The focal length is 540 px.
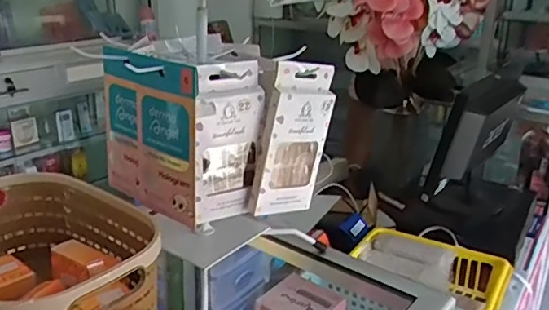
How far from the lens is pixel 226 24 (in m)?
2.816

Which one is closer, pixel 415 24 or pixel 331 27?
pixel 415 24

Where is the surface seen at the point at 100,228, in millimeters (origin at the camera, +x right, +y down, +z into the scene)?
(-168, 71, 520)

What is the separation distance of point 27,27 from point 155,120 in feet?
6.488

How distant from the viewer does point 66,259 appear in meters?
0.493

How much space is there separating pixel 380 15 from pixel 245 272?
1.985 feet

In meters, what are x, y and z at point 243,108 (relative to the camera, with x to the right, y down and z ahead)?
(-0.027, -0.040, 0.467)

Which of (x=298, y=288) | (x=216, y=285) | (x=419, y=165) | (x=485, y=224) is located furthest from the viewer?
(x=419, y=165)

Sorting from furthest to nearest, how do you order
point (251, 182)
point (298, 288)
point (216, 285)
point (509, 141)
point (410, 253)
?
point (509, 141) → point (410, 253) → point (216, 285) → point (298, 288) → point (251, 182)

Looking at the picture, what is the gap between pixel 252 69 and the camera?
0.470 m

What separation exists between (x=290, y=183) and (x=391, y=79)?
76.8 cm

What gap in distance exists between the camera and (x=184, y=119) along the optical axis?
0.449 m

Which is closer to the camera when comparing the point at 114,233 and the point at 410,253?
the point at 114,233

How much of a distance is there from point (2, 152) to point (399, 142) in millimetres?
1358

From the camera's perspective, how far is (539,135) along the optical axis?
1.440 m

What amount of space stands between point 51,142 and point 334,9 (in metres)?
1.189

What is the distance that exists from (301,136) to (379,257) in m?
0.514

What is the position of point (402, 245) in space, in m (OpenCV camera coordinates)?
(0.230, 0.163, 0.963)

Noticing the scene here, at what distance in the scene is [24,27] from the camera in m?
2.154

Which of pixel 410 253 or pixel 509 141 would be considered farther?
pixel 509 141

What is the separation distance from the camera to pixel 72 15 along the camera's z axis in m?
2.331

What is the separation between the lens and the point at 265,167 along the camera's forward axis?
1.582 feet

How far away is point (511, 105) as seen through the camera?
3.774ft
